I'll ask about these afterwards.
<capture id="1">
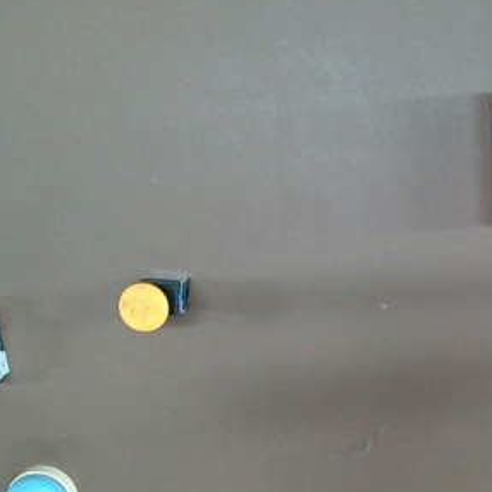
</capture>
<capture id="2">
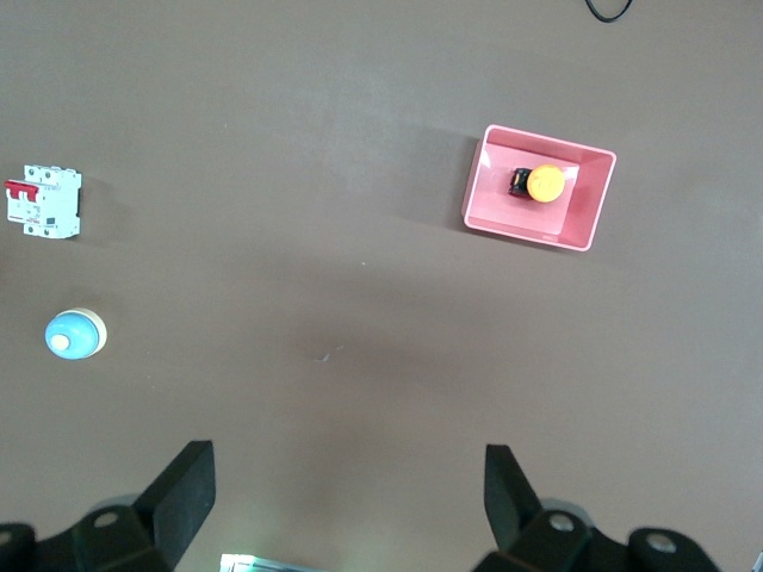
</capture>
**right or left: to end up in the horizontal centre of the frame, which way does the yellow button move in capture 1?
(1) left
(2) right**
2

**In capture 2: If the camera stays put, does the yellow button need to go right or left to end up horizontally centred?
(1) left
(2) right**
1

